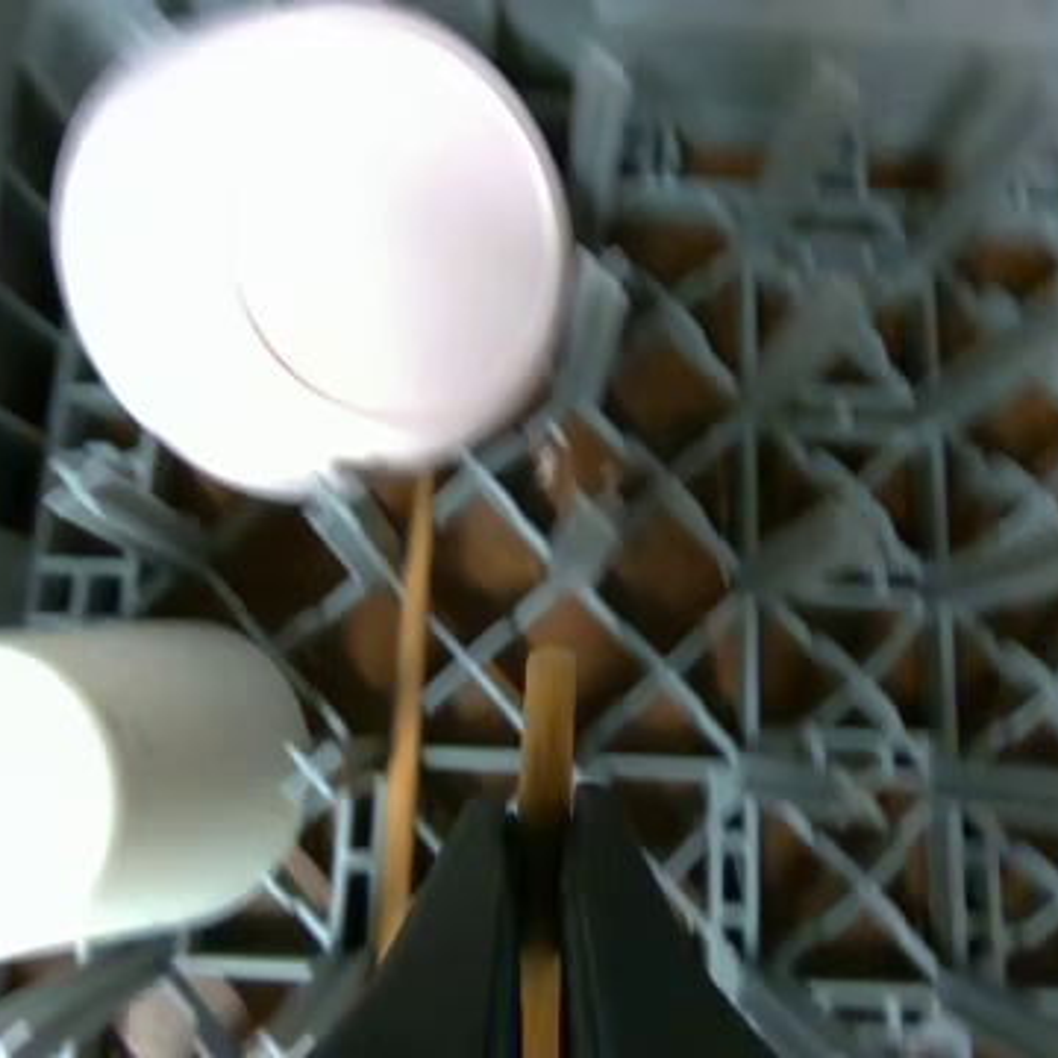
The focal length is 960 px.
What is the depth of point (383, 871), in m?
0.247
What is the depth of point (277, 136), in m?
0.184
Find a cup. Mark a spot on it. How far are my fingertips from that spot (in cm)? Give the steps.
Where the fingertips would meet: pixel (518, 874), depth ≈ 9.5 cm
Cup: pixel (63, 809), depth ≈ 16.6 cm
Forward = object depth - fingertip depth = 16.6 - 9.5 = 7.1 cm
Right of the fingertips ≈ -8.0 cm
Down from the fingertips ≈ 1.5 cm
Distance = √(forward² + right² + down²) = √(7.1² + (-8.0)² + 1.5²) = 10.8 cm
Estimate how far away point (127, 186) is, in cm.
18.9
